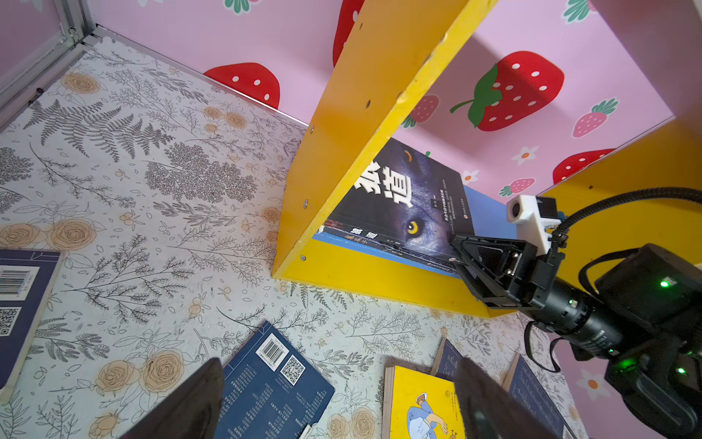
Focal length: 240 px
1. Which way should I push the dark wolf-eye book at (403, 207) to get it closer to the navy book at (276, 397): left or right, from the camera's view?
left
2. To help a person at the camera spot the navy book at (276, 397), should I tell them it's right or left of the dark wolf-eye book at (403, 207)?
left
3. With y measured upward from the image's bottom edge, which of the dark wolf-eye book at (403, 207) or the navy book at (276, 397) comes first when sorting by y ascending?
the navy book
